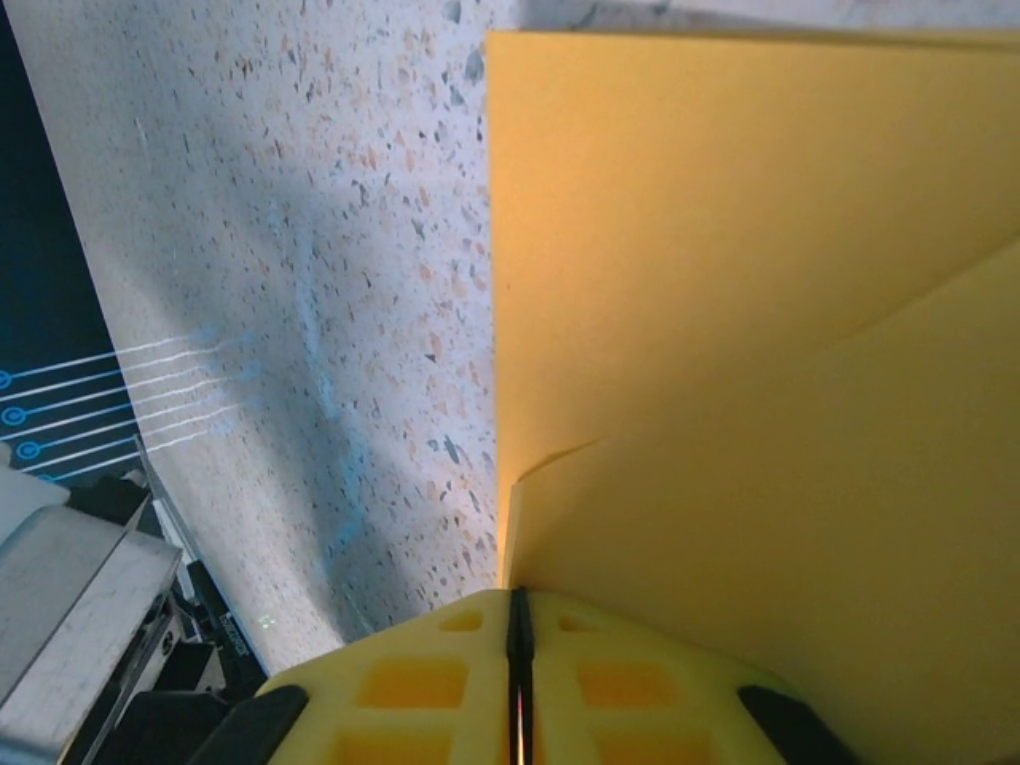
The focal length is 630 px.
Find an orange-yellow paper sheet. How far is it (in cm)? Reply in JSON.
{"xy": [717, 207], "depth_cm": 5.3}
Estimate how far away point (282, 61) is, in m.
0.113
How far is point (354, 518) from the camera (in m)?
0.158
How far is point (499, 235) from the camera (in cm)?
7.6
